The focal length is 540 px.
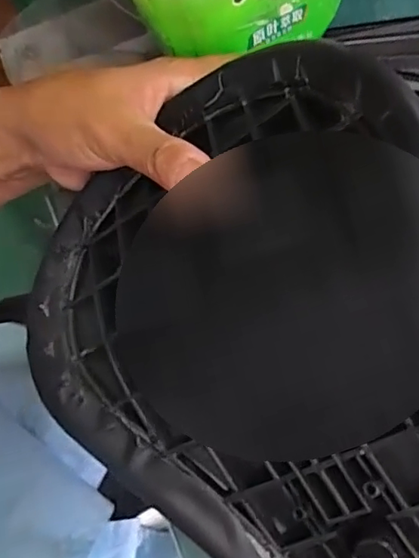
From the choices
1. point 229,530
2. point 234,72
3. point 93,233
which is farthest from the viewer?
point 93,233

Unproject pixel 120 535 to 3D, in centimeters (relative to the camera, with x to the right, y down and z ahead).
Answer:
(-6.0, 17.5, 41.7)

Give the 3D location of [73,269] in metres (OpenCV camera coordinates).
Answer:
(-0.062, -0.006, 0.258)

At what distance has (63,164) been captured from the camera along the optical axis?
0.25m

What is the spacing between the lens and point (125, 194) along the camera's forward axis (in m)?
0.25

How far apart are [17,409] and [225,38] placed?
0.30m

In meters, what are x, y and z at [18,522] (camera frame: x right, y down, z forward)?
(-0.117, 0.147, 0.377)

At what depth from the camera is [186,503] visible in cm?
23.4

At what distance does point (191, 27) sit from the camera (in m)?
0.23

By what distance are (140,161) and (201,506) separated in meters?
0.14

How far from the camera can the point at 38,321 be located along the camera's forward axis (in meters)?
0.25

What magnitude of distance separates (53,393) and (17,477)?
0.595 ft

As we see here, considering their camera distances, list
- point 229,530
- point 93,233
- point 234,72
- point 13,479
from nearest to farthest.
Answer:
point 234,72, point 229,530, point 93,233, point 13,479

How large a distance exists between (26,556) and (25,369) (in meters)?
0.12

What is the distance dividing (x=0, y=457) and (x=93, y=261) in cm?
20.5

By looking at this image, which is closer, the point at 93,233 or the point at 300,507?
the point at 300,507

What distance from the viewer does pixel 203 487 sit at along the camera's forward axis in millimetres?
233

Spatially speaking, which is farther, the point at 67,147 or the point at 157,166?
the point at 67,147

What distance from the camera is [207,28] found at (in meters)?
0.23

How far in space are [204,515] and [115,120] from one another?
16.4 centimetres

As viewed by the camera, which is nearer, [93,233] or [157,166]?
[157,166]

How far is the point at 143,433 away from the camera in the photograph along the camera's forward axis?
238 millimetres

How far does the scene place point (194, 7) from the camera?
0.702 feet
